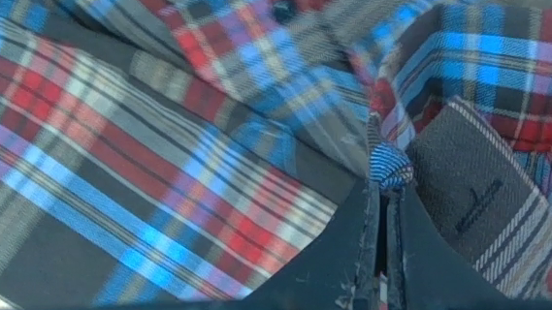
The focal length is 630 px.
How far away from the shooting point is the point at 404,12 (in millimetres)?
264

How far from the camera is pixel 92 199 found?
0.976 ft

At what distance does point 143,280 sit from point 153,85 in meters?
0.087

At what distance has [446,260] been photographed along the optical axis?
3.73 inches

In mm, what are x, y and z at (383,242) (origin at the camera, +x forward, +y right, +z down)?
(106, 19, 15)

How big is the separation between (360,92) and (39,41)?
0.478 ft

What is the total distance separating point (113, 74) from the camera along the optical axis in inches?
11.51

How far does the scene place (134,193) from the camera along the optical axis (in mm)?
294

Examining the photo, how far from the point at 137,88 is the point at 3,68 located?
63 millimetres

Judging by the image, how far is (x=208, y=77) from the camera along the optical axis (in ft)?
0.912

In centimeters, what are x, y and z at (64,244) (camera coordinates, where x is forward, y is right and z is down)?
(29.9, -9.1, 3.9)

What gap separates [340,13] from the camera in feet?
0.874

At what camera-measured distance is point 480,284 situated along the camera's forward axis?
0.279ft

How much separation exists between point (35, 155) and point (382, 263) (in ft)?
0.787

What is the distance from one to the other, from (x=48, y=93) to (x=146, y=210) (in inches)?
2.80

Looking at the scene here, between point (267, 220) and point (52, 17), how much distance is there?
0.126m

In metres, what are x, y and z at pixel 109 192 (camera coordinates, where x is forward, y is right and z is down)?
(0.296, -0.072, 0.016)

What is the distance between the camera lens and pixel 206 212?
0.950ft
